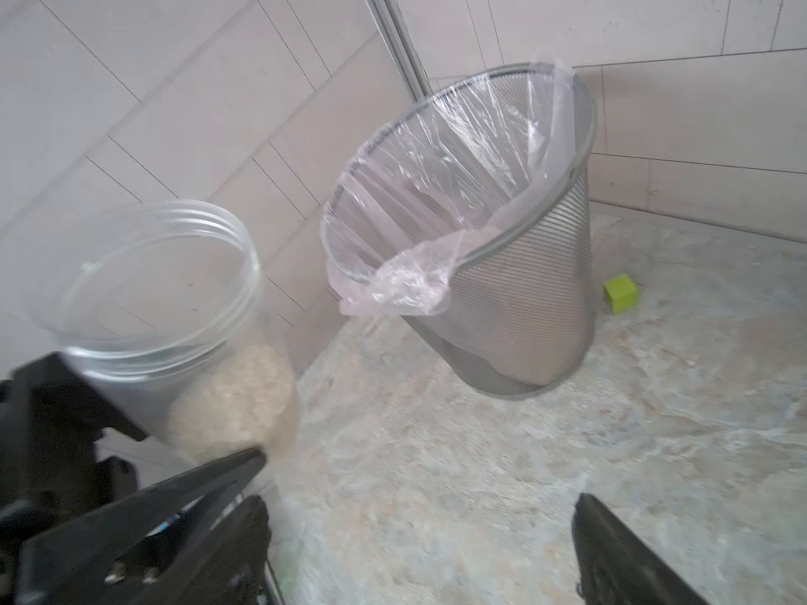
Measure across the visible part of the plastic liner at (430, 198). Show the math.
Actual size ~ 26.8 cm
Endpoints: (341, 296), (553, 65)
Size in pixels = sqrt((553 - 341)**2 + (296 - 65)**2) = 314 px
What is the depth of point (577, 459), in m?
0.404
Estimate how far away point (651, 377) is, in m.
0.411
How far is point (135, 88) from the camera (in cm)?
47.5
